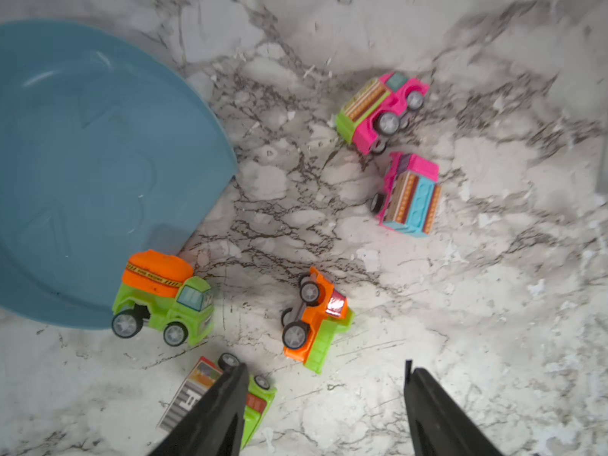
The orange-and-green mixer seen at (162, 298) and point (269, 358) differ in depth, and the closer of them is the orange-and-green mixer seen at (162, 298).
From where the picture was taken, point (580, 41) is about 181 mm away.
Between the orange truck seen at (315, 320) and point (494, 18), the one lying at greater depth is point (494, 18).
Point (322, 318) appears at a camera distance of 141 mm.
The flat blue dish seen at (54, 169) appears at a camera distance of 158 mm.
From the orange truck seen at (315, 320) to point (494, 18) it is 237 mm.
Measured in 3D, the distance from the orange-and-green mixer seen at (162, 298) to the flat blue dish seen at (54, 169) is 97 mm.
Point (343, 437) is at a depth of 160 mm.
